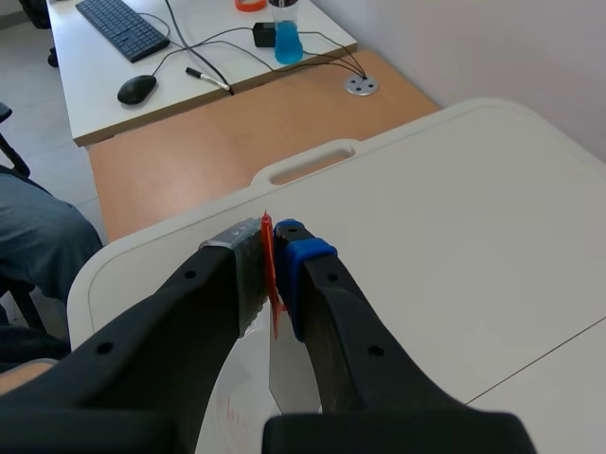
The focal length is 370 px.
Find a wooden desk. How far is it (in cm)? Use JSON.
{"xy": [219, 124], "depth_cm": 78.1}
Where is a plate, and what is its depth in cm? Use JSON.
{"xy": [239, 401], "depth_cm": 28.1}
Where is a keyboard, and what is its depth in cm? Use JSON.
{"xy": [124, 28], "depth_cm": 98.1}
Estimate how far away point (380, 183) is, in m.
0.395
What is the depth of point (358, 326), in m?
0.071
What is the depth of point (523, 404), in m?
0.271
